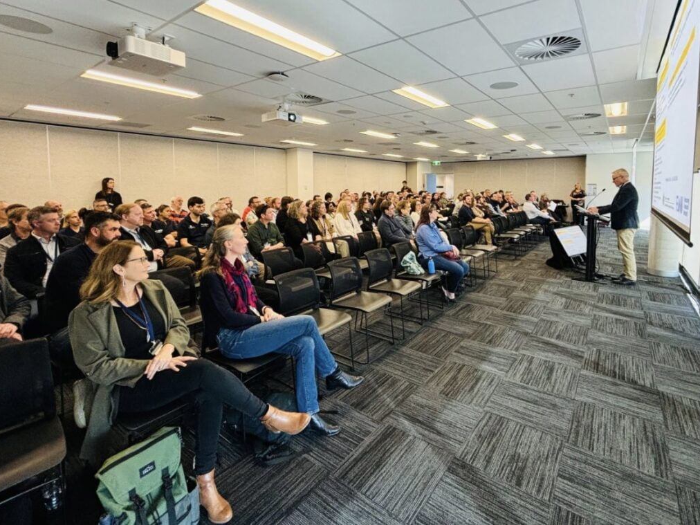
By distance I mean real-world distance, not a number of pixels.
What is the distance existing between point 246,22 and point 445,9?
1683 millimetres

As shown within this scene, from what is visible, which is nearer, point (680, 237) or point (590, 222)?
point (680, 237)

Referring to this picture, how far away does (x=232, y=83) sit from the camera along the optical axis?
479 centimetres

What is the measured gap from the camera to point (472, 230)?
6367 millimetres

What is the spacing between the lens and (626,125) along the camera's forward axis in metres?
8.26

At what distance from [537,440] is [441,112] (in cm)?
599

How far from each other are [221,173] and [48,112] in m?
4.32

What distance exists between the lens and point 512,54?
3.96 metres

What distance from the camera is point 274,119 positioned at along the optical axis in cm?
575

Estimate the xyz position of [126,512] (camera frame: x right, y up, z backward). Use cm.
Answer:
(-86, -96, -140)

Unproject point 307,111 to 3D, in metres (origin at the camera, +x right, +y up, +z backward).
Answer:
(-0.76, 2.71, -6.54)

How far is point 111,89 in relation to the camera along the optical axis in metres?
4.93

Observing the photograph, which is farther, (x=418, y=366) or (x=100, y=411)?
(x=418, y=366)

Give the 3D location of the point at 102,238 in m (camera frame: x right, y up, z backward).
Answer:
(-1.78, 0.17, -2.62)

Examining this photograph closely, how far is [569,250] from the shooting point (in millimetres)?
6327

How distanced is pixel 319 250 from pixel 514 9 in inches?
124

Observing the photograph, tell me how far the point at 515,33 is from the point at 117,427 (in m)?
4.56

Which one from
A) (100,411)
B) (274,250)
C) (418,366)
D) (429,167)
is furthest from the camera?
(429,167)

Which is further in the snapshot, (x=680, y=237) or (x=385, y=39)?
(x=385, y=39)

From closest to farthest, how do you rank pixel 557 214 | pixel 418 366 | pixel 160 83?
1. pixel 418 366
2. pixel 160 83
3. pixel 557 214

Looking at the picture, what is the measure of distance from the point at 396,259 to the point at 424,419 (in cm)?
220

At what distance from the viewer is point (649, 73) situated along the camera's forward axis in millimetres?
4527

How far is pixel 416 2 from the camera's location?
9.26ft
